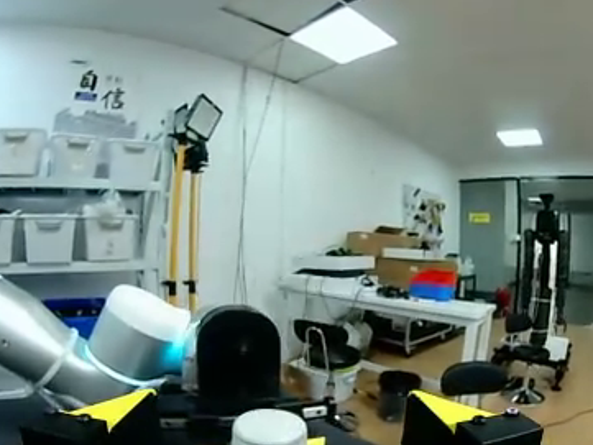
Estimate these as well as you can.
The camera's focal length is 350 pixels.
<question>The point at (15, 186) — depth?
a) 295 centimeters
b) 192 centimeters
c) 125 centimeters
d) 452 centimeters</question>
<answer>c</answer>
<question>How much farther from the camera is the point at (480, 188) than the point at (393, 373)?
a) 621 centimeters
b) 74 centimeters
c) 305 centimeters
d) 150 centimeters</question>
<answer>c</answer>
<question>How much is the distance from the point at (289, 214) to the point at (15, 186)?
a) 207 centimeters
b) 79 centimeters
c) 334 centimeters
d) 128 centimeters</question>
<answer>a</answer>
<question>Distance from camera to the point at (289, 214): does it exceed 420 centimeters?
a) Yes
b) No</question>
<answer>b</answer>
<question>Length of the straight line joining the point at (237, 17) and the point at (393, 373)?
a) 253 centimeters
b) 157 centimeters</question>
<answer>a</answer>
